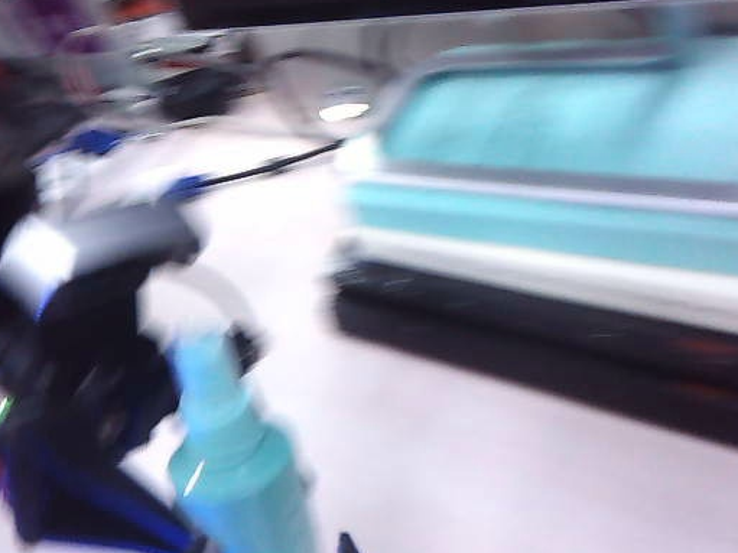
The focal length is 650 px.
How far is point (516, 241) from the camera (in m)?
0.366
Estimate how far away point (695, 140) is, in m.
0.347
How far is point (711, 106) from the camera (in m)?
0.364
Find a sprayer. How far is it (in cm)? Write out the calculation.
Position in the image: (250, 508)
Edge pixels: (178, 504), (298, 458)
Apparent span = √((298 - 178)² + (504 - 458)²) = 129 px
True span ≈ 4.5 cm
Depth = focal length × true span / apparent span = 650 × 4.5 / 129 = 22.7 cm
